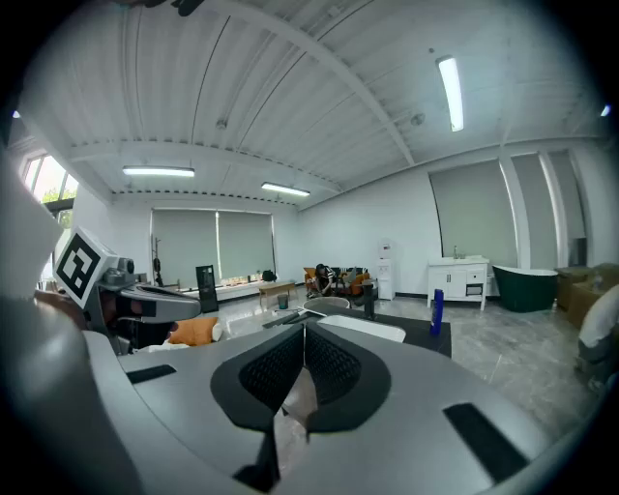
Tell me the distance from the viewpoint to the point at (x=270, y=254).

4.33m.

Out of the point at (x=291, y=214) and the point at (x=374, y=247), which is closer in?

The point at (x=374, y=247).

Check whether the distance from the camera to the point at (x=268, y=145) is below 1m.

No.

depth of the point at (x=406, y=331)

0.51m.

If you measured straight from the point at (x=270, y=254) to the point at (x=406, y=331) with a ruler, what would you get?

4.13m.

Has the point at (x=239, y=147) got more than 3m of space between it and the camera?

No.

